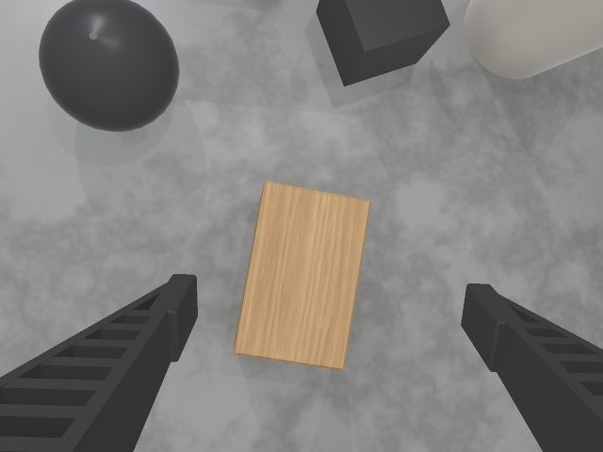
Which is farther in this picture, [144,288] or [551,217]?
[551,217]

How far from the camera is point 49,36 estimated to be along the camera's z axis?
0.198m

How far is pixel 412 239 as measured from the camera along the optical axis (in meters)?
0.264

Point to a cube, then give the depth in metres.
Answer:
[379, 34], 0.224 metres

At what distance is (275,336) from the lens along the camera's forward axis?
209 mm

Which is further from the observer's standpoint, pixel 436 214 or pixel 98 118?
pixel 436 214

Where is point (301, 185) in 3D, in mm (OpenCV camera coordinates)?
(0, -22, 259)

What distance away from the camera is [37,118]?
9.63 inches

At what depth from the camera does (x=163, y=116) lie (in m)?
0.253

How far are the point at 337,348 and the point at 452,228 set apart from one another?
0.334 feet

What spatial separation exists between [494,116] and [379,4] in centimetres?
9.8

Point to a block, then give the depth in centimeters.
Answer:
(302, 277), 21.3 centimeters

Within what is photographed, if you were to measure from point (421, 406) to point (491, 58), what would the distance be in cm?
19.1

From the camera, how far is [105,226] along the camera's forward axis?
0.245 metres

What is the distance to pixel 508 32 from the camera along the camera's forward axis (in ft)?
0.781

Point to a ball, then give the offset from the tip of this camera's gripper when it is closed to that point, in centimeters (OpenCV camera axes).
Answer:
[108,64], offset (-8.5, -8.6, 5.3)

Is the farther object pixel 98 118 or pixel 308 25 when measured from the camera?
pixel 308 25

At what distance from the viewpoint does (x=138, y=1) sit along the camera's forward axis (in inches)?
10.07

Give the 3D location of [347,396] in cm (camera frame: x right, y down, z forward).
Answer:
(2.4, 8.9, 25.3)

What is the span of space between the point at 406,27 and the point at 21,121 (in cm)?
19.3
